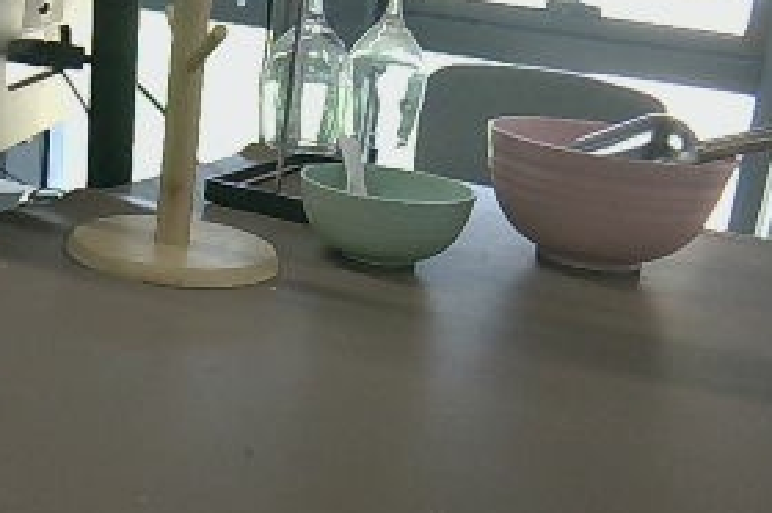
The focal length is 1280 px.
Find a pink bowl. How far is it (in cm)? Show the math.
Location: (610, 213)
Edges: (494, 185), (713, 207)
Size in pixels = √((713 − 494)² + (207 − 185)²) = 220 px
True size ≈ 16.6 cm
Distance = focal length × true size ÷ size in pixels = 1280 × 16.6 ÷ 220 = 96.6 cm
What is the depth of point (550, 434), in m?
0.662
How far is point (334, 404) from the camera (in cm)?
67.1
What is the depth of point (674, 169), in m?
0.942
